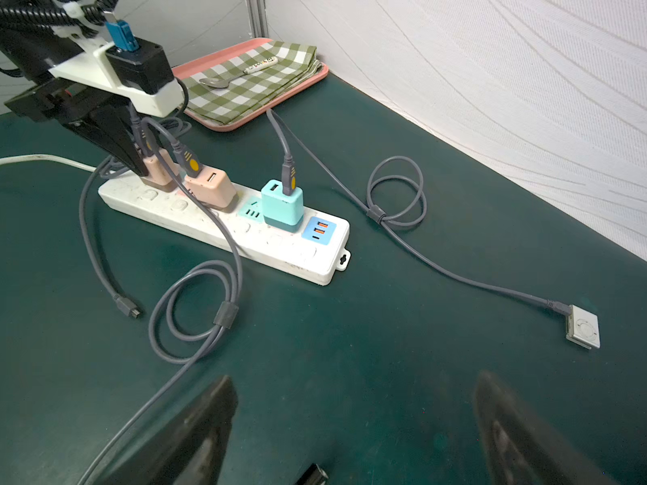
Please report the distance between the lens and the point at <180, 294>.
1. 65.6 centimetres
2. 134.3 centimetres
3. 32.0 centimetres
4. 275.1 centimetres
3
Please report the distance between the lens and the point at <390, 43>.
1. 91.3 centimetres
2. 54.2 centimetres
2
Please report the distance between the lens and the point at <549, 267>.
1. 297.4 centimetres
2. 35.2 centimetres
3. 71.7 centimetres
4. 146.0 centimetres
2
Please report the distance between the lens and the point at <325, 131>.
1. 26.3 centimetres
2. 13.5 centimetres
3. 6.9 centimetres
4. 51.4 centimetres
4
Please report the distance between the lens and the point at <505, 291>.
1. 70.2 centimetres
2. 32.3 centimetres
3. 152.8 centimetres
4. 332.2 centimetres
2
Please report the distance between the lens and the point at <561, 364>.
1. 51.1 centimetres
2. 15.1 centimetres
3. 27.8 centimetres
3
